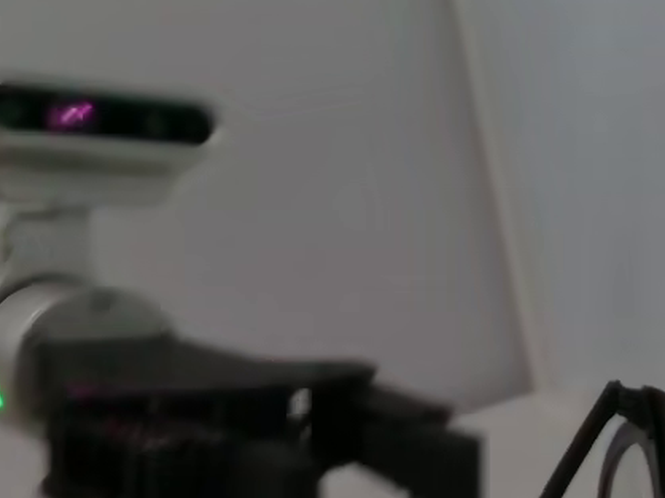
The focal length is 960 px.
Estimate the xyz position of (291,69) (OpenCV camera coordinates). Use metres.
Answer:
(-0.031, -0.139, 0.737)

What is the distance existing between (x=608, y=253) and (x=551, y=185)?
0.077m

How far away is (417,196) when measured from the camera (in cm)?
78.8

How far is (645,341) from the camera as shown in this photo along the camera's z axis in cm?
69.7

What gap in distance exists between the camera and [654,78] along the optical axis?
0.596 metres

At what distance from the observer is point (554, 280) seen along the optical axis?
0.796 metres

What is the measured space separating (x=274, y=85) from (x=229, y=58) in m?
0.040

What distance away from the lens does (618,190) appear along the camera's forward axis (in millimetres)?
672

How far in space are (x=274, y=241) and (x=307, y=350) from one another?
95mm

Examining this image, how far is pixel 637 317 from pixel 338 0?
1.074ft

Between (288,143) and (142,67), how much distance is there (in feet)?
0.408

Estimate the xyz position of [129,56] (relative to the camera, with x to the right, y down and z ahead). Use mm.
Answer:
(-146, -139, 695)

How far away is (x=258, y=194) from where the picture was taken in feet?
2.439

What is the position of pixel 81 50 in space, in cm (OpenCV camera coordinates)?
(-17.7, -14.1, 68.3)

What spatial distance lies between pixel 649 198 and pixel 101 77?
390 mm

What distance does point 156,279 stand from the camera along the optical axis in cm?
72.9

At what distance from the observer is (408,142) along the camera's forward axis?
77.8 centimetres

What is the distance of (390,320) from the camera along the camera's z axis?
2.618 ft
